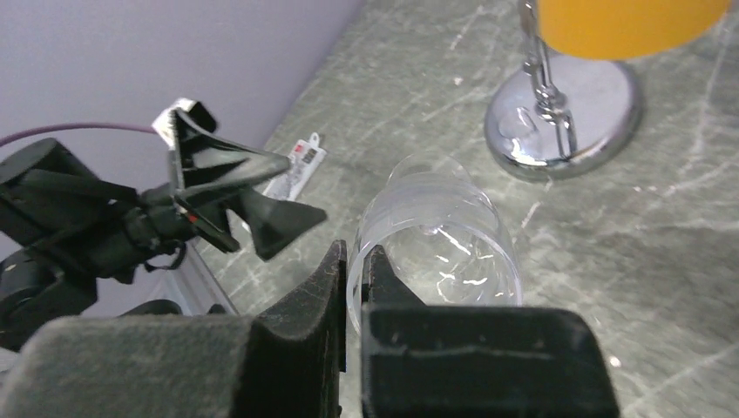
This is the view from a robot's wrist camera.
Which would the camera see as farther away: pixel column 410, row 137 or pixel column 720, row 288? pixel column 410, row 137
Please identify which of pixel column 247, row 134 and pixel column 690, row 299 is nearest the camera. pixel column 690, row 299
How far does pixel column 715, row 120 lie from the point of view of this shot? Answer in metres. 0.310
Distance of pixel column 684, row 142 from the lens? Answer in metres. 0.316
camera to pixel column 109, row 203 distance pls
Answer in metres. 0.317
